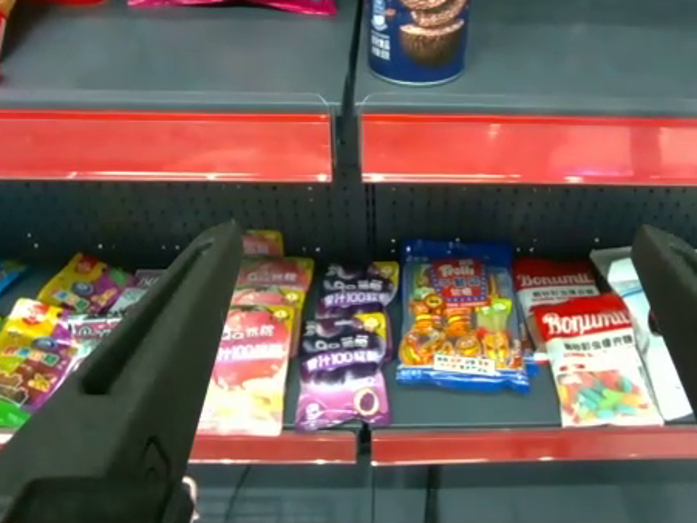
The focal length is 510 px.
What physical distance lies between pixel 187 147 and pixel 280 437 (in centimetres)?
38.9

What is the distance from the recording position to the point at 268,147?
302 millimetres

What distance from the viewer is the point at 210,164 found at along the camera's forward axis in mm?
308

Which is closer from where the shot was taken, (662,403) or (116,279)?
(662,403)

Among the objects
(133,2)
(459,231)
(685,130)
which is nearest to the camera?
(685,130)

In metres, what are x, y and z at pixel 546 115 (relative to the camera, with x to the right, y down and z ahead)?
(0.116, -0.085, 0.282)

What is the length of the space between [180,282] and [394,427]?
0.519 meters

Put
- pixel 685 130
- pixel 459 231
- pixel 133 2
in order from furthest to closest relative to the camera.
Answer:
pixel 459 231 > pixel 133 2 > pixel 685 130

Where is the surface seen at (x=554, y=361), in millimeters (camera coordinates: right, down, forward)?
(260, 127, 606)

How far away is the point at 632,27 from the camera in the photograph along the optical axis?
1.231ft

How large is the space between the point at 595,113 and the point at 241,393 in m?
0.491

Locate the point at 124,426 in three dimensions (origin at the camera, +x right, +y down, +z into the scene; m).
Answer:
(-0.031, 0.023, 0.075)

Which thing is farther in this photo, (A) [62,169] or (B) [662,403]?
(B) [662,403]

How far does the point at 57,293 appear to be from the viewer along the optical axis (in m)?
0.748

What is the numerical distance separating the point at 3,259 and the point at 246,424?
0.498 m

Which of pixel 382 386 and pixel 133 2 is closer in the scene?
pixel 133 2

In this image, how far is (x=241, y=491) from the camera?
36.95 inches

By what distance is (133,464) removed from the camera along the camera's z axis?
76 mm

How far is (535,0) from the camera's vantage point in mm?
424

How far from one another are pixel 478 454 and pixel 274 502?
0.491 m

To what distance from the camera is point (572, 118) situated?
0.281 metres

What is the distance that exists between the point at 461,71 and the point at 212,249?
25.7 centimetres

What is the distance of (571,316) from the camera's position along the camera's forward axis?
0.626 metres
